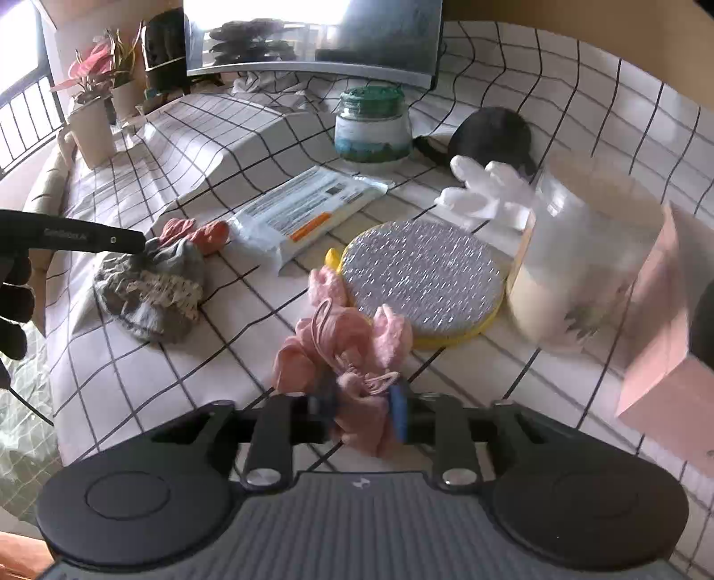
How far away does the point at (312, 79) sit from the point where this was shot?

47.8 cm

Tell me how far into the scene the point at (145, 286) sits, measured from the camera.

19.9 cm

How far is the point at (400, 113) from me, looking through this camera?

28.6 cm

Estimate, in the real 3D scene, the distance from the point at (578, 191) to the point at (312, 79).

52.2 cm

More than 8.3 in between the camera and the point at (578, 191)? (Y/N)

N

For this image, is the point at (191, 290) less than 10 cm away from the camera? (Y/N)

N

